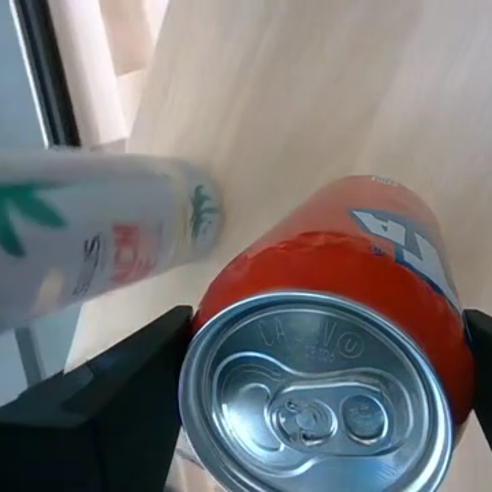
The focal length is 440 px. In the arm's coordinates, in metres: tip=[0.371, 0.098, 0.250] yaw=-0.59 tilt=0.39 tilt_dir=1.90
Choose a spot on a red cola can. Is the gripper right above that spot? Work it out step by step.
Red cola can: at (327, 380)
Where the gripper would land: (327, 327)
Offset right in the image ≈ 0.006 m
Offset up in the image ≈ -0.003 m
Image right, in the arm's axes = (cos(yaw), sin(yaw)) = (cos(-0.59), sin(-0.59)) = (0.831, -0.556)
Image up, in the arm's axes = (-sin(yaw), cos(yaw)) = (0.556, 0.831)
Move = offset right * image right + offset up * image up = 0.006 * (0.831, -0.556) + (-0.003) * (0.556, 0.831) = (0.003, -0.006) m
New position = tip + move = (0.371, 0.098) + (0.003, -0.006) = (0.374, 0.092) m
Length of the move = sqrt(0.003^2 + (-0.006)^2) = 0.007 m
Lined up (within 0.02 m)? 0.007 < 0.02, so yes
